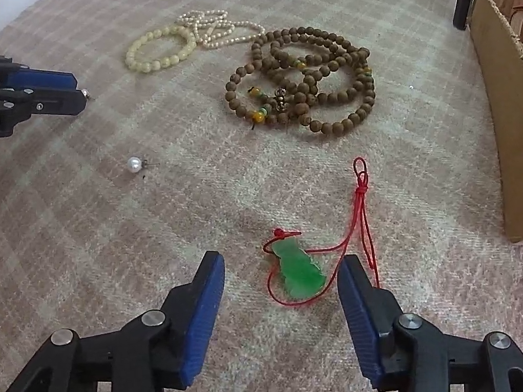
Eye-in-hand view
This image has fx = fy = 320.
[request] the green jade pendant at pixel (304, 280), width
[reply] About 0.015 m
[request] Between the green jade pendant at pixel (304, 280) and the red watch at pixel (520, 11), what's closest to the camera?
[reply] The green jade pendant
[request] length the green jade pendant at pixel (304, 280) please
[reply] About 0.028 m
